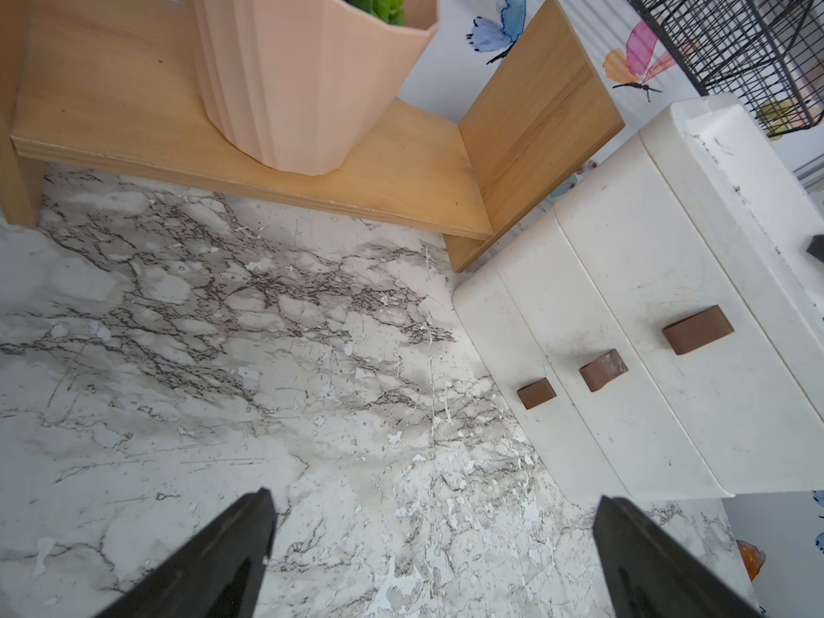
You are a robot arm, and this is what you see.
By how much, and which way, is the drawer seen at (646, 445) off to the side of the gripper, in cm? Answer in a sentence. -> To line the gripper up with the drawer seen at (646, 445), it needs to move 16.7 centimeters right.
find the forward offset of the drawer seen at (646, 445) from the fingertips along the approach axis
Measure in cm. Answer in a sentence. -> The approach-axis offset between the TCP and the drawer seen at (646, 445) is 13.7 centimeters.
